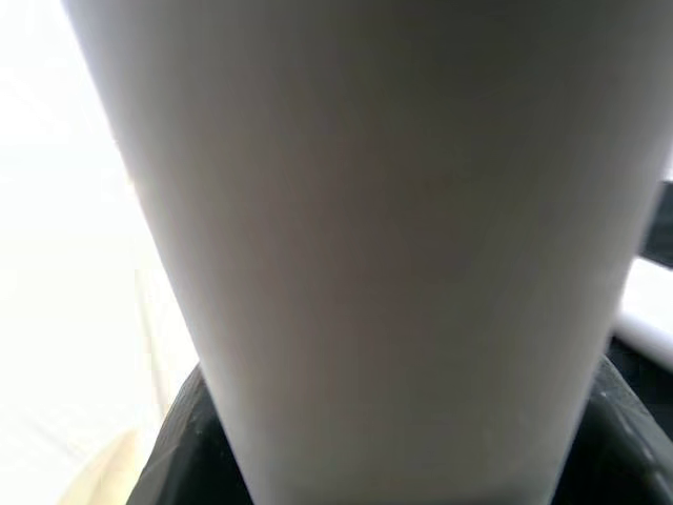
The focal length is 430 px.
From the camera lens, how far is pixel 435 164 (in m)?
0.041

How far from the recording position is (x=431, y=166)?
1.61 inches

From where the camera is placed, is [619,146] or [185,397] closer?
[619,146]

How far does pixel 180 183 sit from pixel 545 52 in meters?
0.038

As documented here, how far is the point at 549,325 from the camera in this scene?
0.170ft

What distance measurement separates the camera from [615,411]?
2.36 inches

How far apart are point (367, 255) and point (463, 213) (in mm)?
11

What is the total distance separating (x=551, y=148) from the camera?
4.2cm

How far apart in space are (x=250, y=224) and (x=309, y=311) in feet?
0.039

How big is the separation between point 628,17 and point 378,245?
0.030 metres

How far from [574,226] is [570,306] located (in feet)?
0.036

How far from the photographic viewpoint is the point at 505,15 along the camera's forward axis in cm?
3.6

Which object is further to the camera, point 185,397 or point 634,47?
point 185,397

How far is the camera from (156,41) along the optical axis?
0.131 ft

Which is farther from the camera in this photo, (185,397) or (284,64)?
(185,397)

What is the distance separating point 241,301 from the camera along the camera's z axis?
0.165ft

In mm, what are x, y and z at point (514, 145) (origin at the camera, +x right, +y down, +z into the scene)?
(17, -10, 41)

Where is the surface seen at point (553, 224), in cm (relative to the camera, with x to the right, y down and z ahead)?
(2.3, -0.2, 4.5)

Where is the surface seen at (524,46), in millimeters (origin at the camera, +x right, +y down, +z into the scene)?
(17, -18, 37)

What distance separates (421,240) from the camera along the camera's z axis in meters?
0.044
